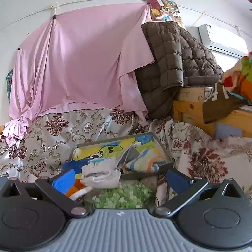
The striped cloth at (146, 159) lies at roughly 38.6 centimetres from the camera.
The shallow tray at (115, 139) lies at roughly 62.8 centimetres from the camera.
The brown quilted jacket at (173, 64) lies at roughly 64.0 centimetres from the camera.
